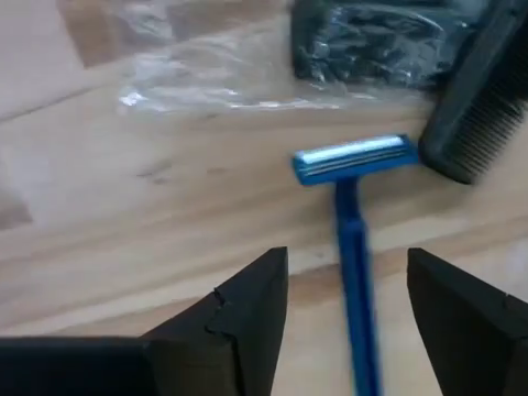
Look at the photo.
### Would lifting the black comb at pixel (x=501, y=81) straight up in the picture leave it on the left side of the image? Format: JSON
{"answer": "no"}

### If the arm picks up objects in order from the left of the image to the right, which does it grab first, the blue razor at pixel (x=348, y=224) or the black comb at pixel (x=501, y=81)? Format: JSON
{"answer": "the blue razor"}

